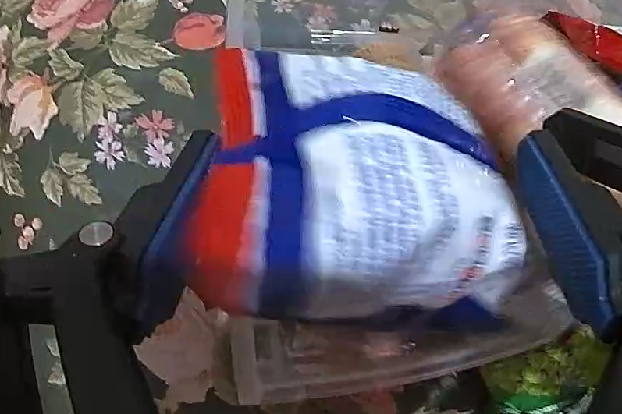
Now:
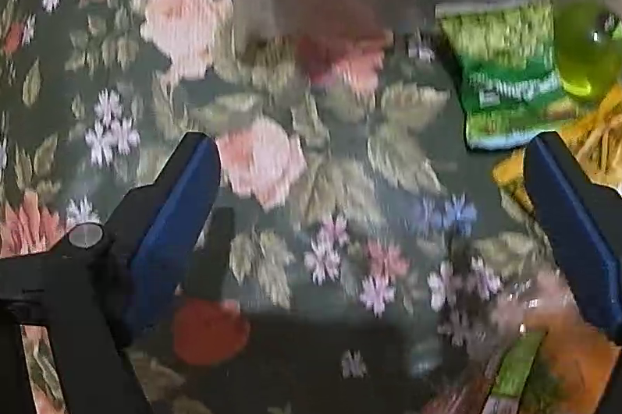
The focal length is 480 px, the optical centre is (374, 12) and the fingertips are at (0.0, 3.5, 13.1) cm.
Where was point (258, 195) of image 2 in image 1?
out of view
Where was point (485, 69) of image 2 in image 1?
[515, 400]
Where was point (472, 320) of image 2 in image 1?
out of view
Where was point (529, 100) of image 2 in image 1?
out of view
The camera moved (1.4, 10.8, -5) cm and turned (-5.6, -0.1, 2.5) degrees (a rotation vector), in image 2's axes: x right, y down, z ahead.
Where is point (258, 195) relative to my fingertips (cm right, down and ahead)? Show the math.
In image 1: out of view, so can't triangulate
Estimated depth ~ 16.5 cm
Right of the camera ~ -4.3 cm
Down from the camera ~ 6.8 cm
Offset = (right, down, depth) - fingertips = (-4.3, 6.8, 16.5) - (0.0, 3.5, 13.1) = (-4.3, 3.3, 3.4) cm
Would closing now pinch that exact spot? no
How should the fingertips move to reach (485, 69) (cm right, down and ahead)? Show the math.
In image 1: (515, 400)
Lens distortion: too large to triangulate
Estimated depth ~ 19.5 cm
Right of the camera = (x - centre x) * depth / focal length = (485 - 374) * 19.5 / 480 = 4.5 cm
Down from the camera = (y - centre y) * depth / focal length = (69 - 12) * 19.5 / 480 = 2.3 cm
Offset = (right, down, depth) - fingertips = (4.5, 2.3, 19.5) - (0.0, 3.5, 13.1) = (4.5, -1.2, 6.4) cm
Would closing now pinch that exact spot? no
